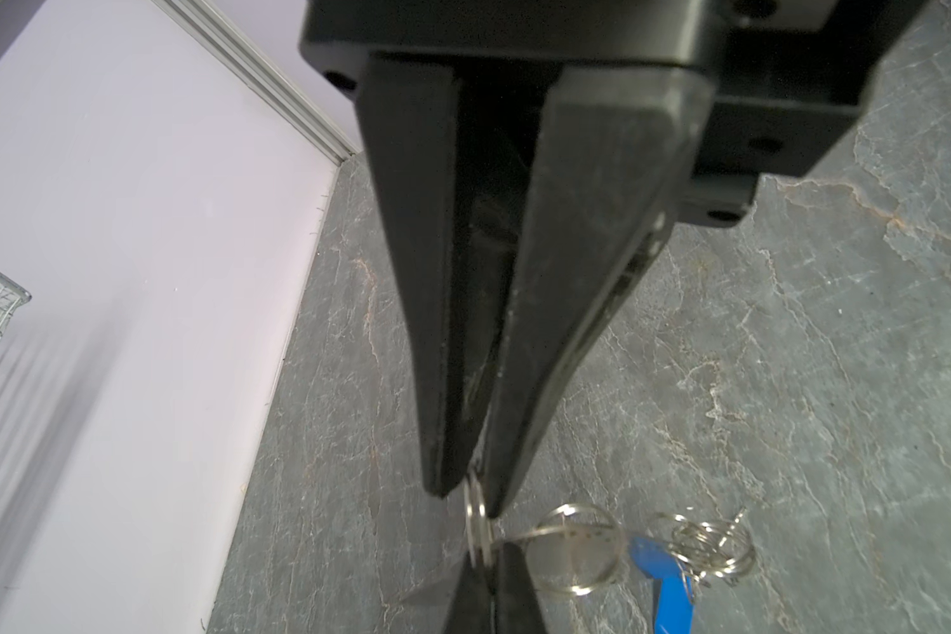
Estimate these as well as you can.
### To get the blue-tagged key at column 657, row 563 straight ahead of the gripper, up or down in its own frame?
Down

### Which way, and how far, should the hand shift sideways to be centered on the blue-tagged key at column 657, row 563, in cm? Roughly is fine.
Right: 10 cm

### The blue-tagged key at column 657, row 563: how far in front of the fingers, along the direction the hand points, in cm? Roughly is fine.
11 cm

